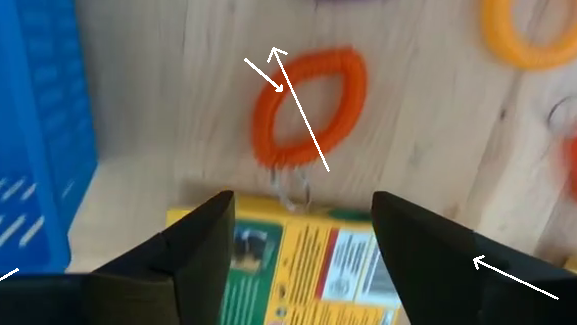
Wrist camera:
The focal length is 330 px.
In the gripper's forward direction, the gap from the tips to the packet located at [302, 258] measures 0.03 m.
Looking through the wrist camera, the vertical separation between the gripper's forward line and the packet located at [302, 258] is 0.05 m down.
